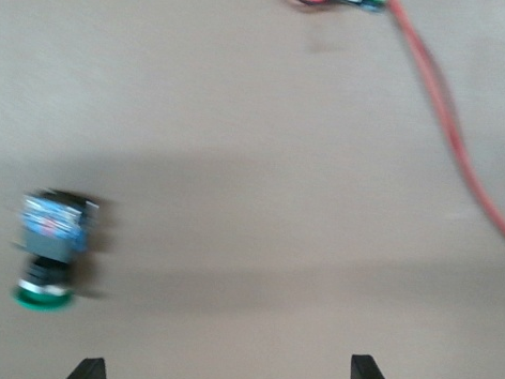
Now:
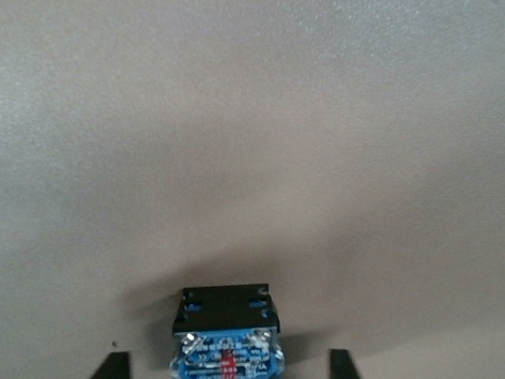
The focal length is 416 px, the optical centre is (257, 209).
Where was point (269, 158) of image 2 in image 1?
[107, 134]
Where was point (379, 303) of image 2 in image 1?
[149, 231]
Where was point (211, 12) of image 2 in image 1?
[95, 59]
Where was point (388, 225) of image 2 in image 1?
[161, 188]
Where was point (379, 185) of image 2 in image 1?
[159, 165]
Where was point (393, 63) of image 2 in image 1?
[174, 107]
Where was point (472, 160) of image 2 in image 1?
[208, 167]
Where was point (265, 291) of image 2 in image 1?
[89, 201]
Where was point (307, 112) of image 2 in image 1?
[129, 118]
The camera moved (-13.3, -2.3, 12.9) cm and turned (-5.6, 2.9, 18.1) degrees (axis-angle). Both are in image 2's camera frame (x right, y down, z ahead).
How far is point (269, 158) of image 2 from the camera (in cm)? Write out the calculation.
In image 1: (107, 134)
Lens distortion: small
Without the rotation = (107, 134) rotated by (5.6, -2.9, -18.1) degrees = (57, 146)
Parallax in x = 57 - 269 = -212 px
Pixels from centre = 57 - 257 = -200 px
Depth = (focal length * move right - pixels from centre * move ahead) / parallax = (416 * (-13.3) - (-200) * 12.9) / (-212) = (-5532.8 - (-2580)) / (-212) = -2952.8 / (-212) = 13.9 cm
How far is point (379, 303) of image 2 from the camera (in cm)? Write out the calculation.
In image 1: (149, 231)
Lens distortion: small
Without the rotation = (149, 231) rotated by (5.6, -2.9, -18.1) degrees = (133, 227)
Parallax in x = 133 - 379 = -246 px
Pixels from centre = 133 - 257 = -124 px
Depth = (focal length * move right - pixels from centre * move ahead) / parallax = (416 * (-13.3) - (-124) * 12.9) / (-246) = (-5532.8 - (-1599.6)) / (-246) = -3933.2 / (-246) = 16.0 cm
